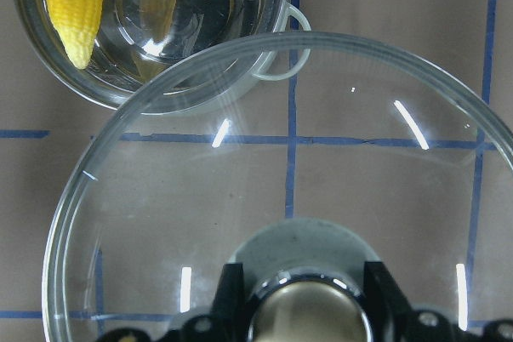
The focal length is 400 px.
the lid at (373, 143) left or right of hand: right
TCP to the pot handle at (293, 13) along tool axis (m): 0.219
the lid at (373, 143) distance from lens (m): 0.491
Fingers up or down in cam image for the lid at (373, 143): up
